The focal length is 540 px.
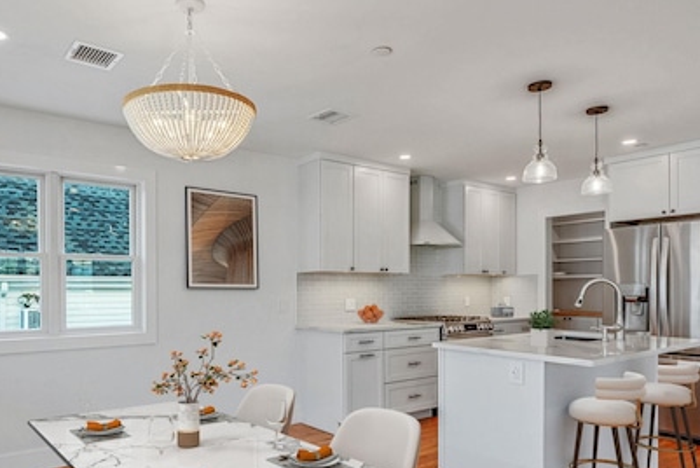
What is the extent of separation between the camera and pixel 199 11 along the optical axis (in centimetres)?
244

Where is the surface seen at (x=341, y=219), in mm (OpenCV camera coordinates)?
(-107, -126, 5164)

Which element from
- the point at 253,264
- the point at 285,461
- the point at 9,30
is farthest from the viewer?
the point at 253,264

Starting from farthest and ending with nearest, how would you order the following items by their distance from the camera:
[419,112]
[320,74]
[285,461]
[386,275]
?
[386,275]
[419,112]
[320,74]
[285,461]

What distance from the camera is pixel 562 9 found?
2.69 m

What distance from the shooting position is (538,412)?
3018mm

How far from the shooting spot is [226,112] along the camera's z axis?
206 centimetres

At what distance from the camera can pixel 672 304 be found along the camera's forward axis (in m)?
4.97

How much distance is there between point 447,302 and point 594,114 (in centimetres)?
312

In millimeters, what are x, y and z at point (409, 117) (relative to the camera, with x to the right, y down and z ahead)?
(402, -828, 4149)

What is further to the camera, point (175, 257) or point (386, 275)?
point (386, 275)

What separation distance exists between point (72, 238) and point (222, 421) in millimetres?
2231

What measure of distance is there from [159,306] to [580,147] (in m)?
3.85

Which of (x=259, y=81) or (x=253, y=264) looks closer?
(x=259, y=81)

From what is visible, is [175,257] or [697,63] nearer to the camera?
[697,63]

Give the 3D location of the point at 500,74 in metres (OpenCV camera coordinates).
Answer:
(0.83, -0.90, 3.39)

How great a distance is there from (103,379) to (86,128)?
73.8 inches

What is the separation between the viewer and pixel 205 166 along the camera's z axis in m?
4.45

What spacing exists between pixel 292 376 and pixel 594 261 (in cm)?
397

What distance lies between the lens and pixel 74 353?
3.61 m

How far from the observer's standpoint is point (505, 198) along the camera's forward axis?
6.84m

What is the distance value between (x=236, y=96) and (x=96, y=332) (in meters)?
2.60

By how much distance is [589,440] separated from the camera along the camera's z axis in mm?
3336
